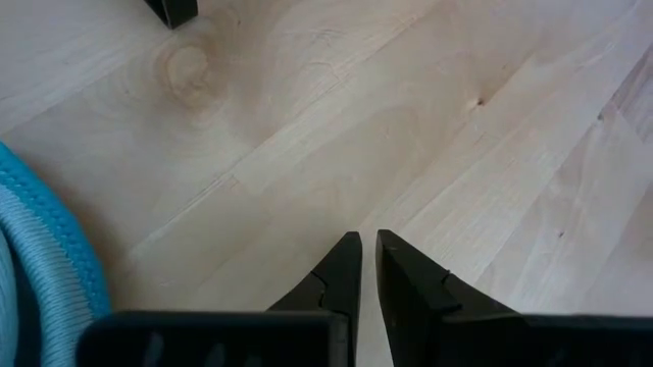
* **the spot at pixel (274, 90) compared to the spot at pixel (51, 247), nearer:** the spot at pixel (51, 247)
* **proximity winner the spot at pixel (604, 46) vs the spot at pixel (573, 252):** the spot at pixel (573, 252)
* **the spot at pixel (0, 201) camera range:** 7.9 cm
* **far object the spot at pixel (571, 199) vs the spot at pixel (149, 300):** the spot at pixel (571, 199)
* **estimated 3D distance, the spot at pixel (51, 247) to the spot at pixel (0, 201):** 1.6 cm
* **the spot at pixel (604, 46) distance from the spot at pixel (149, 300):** 24.7 cm
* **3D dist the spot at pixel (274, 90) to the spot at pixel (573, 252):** 15.1 cm
